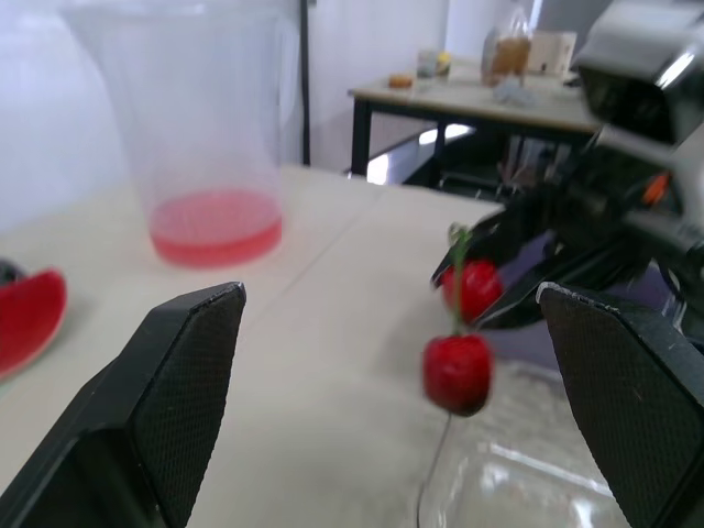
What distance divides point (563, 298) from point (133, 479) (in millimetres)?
84

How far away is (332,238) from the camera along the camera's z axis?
56.7cm

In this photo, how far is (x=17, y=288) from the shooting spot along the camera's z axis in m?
0.356

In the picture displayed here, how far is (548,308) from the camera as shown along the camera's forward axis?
0.099m

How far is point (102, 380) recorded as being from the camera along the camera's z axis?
0.060 m

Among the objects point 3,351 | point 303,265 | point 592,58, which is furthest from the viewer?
point 303,265

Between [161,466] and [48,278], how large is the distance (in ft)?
1.294

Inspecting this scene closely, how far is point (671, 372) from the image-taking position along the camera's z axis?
61 mm

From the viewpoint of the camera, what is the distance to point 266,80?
0.452 meters

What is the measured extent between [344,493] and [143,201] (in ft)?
1.240

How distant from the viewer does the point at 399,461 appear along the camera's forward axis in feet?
0.972

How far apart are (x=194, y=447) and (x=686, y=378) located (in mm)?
75

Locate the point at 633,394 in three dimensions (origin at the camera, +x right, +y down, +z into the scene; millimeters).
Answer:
(45, 21, 69)

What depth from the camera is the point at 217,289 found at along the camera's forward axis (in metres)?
0.088

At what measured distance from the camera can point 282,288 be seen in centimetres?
47.1

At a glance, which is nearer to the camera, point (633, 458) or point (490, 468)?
point (633, 458)

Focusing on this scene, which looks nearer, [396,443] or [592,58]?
[592,58]

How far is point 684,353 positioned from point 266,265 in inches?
18.49

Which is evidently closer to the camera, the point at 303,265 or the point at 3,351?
the point at 3,351

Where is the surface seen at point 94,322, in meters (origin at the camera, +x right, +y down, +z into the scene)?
(-0.249, 0.057, 0.411)

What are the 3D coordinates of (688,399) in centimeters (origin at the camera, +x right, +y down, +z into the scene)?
(4.7, 1.9, 6.0)

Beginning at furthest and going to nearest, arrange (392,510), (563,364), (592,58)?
(392,510) > (592,58) > (563,364)
